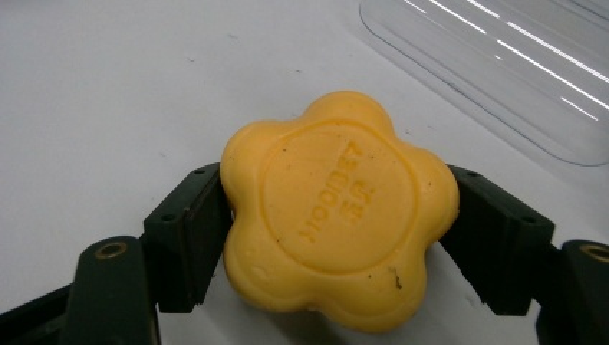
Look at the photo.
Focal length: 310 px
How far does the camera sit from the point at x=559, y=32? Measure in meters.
0.153 m.
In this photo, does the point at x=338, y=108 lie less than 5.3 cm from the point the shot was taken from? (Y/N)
N.
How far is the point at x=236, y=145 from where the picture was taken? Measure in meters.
0.073 m.
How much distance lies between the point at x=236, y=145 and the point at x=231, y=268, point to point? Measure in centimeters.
3.0 cm.
